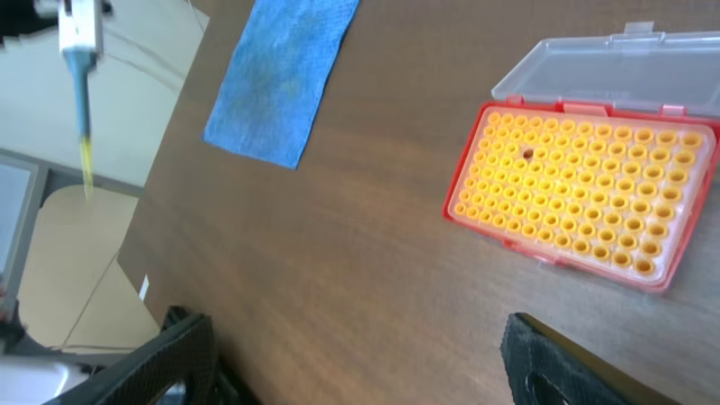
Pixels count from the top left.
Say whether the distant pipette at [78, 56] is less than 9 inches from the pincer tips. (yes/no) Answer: no
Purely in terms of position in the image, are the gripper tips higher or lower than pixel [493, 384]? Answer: higher
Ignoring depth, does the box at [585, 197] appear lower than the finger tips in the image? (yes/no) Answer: no
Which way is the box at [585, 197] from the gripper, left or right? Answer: right
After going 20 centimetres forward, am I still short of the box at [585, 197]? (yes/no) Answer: no
